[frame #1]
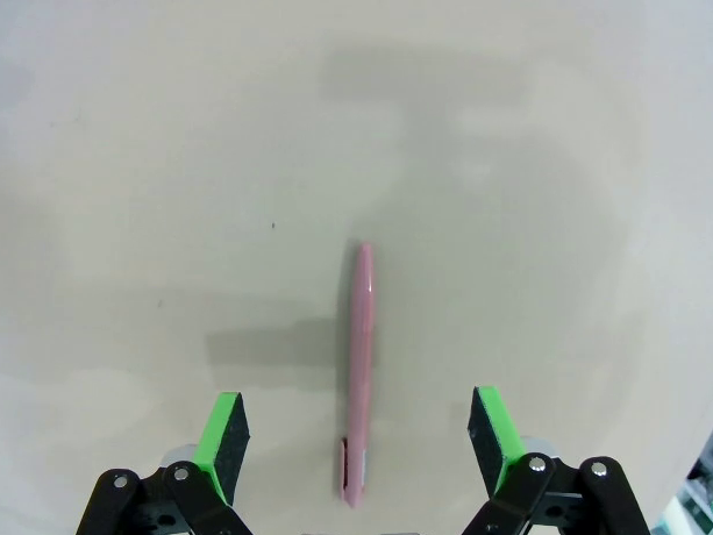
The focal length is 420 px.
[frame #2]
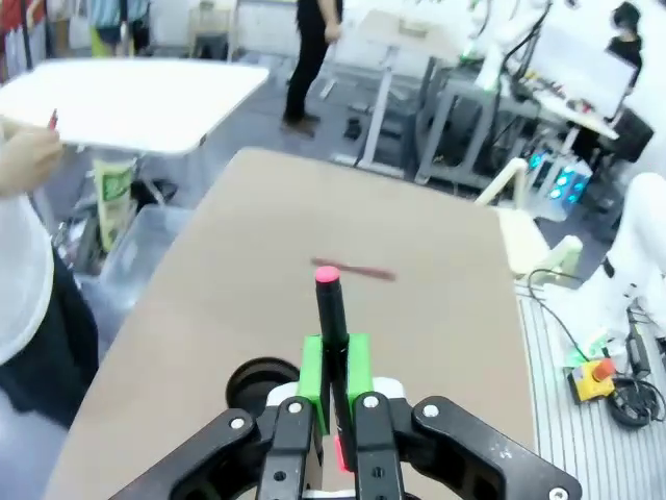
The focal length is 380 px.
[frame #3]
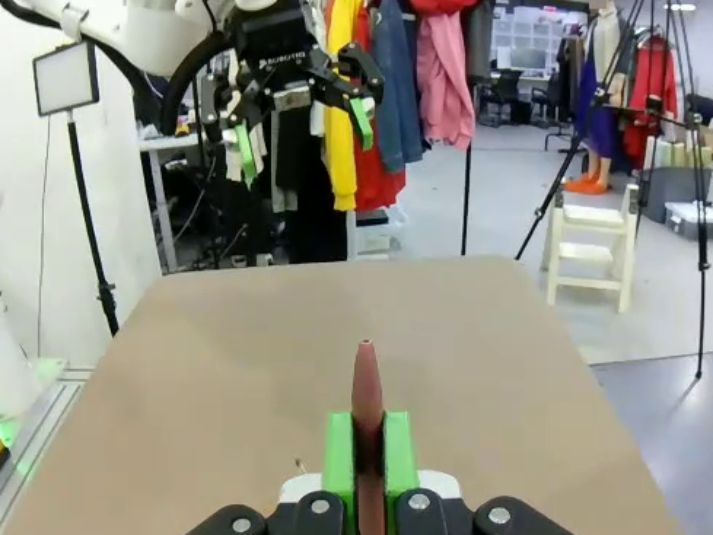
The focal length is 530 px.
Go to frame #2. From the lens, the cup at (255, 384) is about 36.8cm away.
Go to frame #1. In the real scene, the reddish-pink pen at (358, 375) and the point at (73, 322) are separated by 13.7cm, point to point.
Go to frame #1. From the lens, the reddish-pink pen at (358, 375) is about 18.1cm away.
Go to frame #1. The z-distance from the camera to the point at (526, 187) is 16.5cm.
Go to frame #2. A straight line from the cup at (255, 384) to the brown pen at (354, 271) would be 28.7cm long.
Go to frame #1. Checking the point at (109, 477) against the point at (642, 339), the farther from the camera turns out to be the point at (642, 339).
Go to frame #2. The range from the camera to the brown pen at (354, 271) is 60.9cm.
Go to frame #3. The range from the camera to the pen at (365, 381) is 16.0cm.
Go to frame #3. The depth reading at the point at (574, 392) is 52.8cm.
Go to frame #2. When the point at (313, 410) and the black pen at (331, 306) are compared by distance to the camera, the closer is the point at (313, 410).
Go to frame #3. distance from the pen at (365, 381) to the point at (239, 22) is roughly 36.3cm
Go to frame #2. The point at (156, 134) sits 80.6cm from the camera.
